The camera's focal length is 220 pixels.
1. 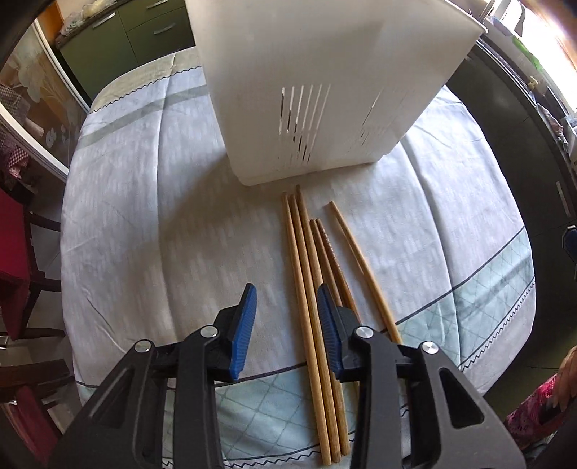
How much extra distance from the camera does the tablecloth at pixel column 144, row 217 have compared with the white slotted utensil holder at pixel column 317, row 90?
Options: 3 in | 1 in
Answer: 3 in
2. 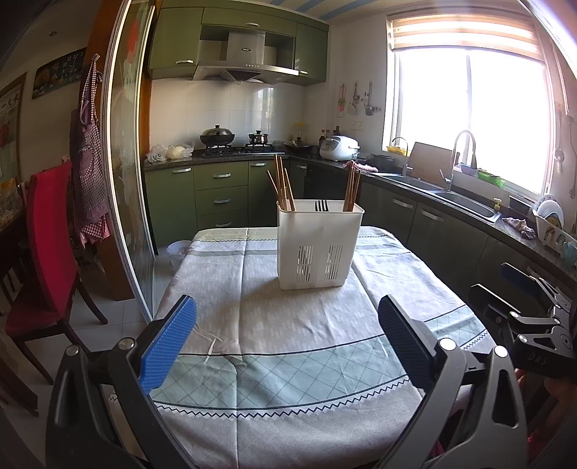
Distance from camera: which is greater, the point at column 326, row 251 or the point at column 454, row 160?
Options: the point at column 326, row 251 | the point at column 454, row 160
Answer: the point at column 454, row 160
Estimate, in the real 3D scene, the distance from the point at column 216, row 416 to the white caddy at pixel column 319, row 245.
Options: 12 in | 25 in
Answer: 12 in
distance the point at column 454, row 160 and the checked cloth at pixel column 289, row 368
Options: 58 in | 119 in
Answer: 58 in
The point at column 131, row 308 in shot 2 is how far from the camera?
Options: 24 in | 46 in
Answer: 46 in
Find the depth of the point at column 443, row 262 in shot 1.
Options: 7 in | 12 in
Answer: 7 in
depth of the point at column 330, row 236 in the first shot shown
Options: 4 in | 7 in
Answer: 7 in
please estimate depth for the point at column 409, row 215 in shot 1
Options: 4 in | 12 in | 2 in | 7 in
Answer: 7 in
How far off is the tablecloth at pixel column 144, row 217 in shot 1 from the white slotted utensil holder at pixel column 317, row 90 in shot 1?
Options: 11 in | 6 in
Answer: 6 in
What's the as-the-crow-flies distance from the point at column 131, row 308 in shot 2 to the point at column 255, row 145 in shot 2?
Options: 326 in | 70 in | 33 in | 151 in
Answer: 70 in
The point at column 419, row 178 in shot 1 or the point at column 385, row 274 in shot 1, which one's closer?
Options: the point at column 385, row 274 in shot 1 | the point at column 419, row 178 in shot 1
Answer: the point at column 385, row 274 in shot 1
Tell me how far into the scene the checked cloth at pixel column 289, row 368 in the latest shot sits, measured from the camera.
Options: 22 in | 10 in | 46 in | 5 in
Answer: 10 in
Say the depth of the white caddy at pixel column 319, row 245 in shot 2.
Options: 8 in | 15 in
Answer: 15 in
